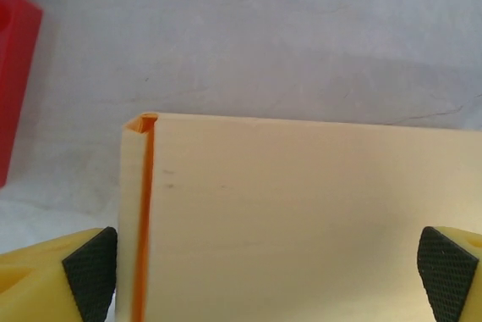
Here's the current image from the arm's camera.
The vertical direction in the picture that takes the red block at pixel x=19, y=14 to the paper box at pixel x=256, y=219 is down.
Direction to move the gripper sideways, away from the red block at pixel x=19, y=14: right.
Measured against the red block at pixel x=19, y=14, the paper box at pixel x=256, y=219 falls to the right in the image.
